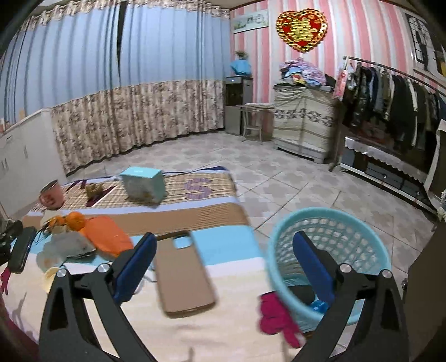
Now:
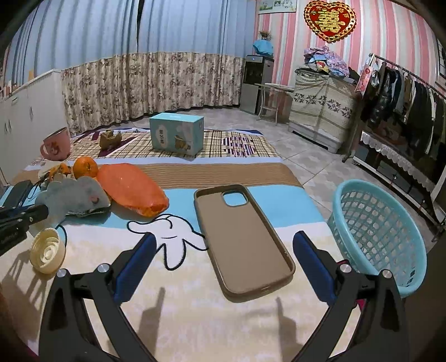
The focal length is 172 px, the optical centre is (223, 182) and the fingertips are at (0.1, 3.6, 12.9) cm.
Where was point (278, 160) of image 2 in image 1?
[229, 199]
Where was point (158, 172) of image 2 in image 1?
[128, 221]
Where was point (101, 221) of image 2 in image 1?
[89, 261]
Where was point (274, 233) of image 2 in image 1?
[205, 270]
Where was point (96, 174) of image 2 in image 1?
[84, 225]
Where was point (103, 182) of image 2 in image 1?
[89, 232]
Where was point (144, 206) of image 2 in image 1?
[116, 251]
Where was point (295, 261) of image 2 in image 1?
[219, 293]
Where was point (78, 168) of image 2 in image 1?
[70, 221]
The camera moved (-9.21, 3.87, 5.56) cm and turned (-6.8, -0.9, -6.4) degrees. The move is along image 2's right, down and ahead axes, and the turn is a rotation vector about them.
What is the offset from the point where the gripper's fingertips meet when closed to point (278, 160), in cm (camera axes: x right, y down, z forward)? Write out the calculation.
In image 1: (229, 199)
Lens distortion: small
Corrected for the turn = (229, 199) rotated by (6.8, 0.9, 6.4) degrees = (231, 179)
Disparity in x = 231 - 278 = -47 px
Pixels from centre = 231 - 223 = 8 px
Depth = (focal length × move right - pixels from centre × move ahead) / disparity = (172 × (-9.21) - 8 × 5.56) / (-47) = (-1584.12 - 44.48) / (-47) = -1628.6 / (-47) = 34.7 cm
Right of the camera ≈ 11.4 cm
Down from the camera ≈ -4.6 cm
Offset = (right, down, depth) - fingertips = (11.4, -4.6, 34.7) - (0.1, 3.6, 12.9) = (11.3, -8.2, 21.8) cm
Would the fingertips close on that exact spot? no
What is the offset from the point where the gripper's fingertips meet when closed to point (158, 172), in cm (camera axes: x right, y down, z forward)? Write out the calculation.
In image 1: (128, 221)
Lens distortion: too large to triangulate
Depth by eye ≈ 27.9 cm
Right of the camera ≈ -11.1 cm
Down from the camera ≈ -1.8 cm
Offset = (right, down, depth) - fingertips = (-11.1, -1.8, 27.9) - (0.1, 3.6, 12.9) = (-11.2, -5.4, 15.0) cm
Would the fingertips close on that exact spot? no
